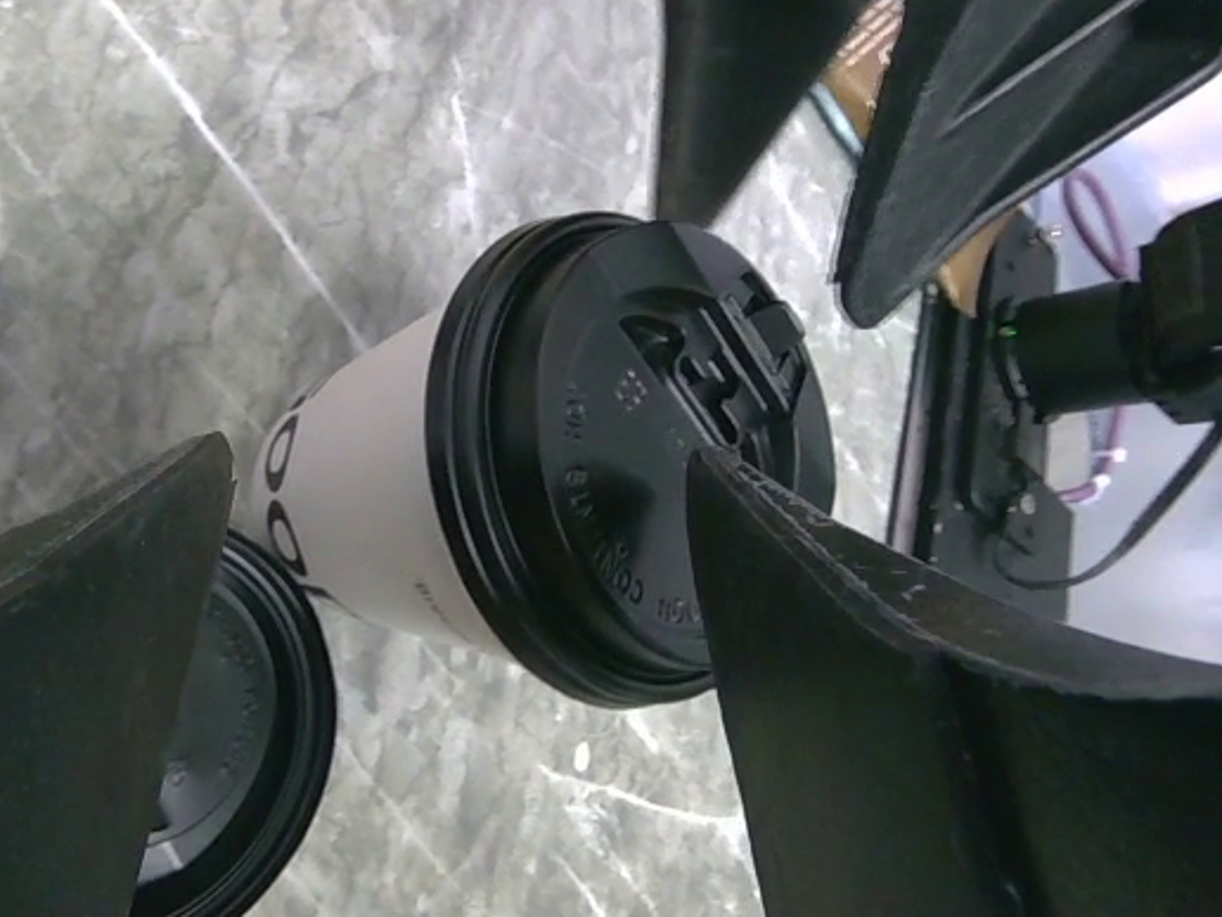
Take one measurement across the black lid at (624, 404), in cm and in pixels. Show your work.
True span ≈ 8.8 cm
Endpoints: (597, 215), (666, 696)
Apparent span = √((666 - 597)² + (696 - 215)²) = 486 px
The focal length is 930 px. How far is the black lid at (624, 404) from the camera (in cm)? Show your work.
Distance = focal length · true span / apparent span = 930 · 8.8 / 486 = 16.8 cm
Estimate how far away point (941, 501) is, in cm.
43.2
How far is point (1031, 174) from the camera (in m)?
0.163
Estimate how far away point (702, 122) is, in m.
0.196
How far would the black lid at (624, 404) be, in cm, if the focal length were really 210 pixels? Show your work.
Distance = focal length · true span / apparent span = 210 · 8.8 / 486 = 3.8 cm
